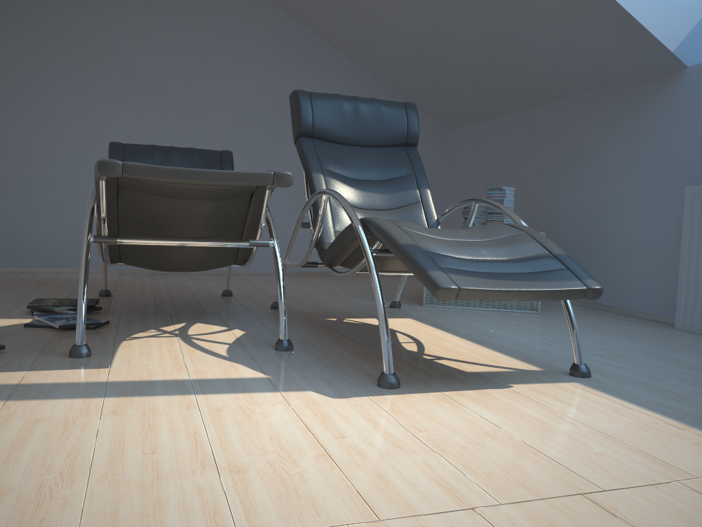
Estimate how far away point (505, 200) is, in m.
3.99
